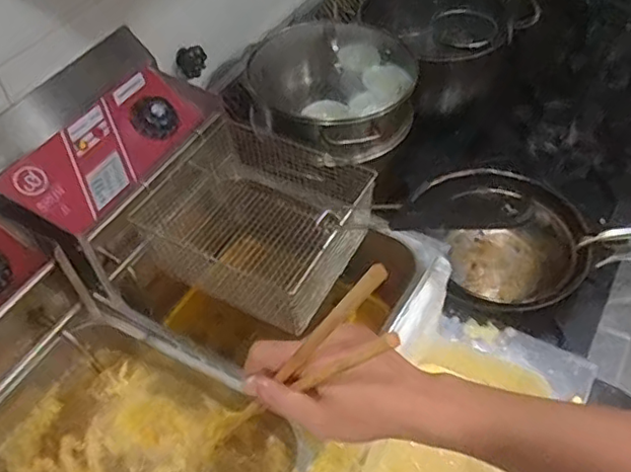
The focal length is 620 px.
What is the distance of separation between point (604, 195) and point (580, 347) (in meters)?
0.42

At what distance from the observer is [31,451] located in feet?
2.14

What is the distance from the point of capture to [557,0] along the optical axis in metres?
1.38

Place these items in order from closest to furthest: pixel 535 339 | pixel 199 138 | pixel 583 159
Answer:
pixel 199 138 → pixel 535 339 → pixel 583 159

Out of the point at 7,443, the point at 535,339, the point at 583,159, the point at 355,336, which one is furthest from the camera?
the point at 583,159

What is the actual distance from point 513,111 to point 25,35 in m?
0.85

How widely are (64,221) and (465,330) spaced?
53.4 cm

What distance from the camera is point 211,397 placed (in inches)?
26.91

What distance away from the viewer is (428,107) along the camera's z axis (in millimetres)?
1227

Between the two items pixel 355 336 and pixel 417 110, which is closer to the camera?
pixel 355 336

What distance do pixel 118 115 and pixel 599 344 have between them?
0.74 meters

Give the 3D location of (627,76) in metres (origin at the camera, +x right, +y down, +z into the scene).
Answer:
(0.691, -0.354, 1.378)

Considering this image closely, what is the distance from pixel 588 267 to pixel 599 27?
0.78 metres

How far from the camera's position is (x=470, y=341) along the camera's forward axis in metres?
0.85

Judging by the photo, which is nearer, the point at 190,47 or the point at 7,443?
the point at 7,443

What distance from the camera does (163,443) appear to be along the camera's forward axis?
64.7 cm

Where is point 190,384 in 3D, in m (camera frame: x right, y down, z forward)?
(-0.139, 0.165, 0.692)

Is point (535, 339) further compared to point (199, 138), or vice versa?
point (535, 339)

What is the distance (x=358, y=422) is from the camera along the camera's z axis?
44.3 cm

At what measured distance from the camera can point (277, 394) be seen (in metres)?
0.45

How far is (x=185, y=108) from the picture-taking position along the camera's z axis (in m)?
0.81

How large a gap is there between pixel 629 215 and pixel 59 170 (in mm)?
1011

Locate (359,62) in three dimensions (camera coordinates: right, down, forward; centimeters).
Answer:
(7.0, -27.5, 98.4)
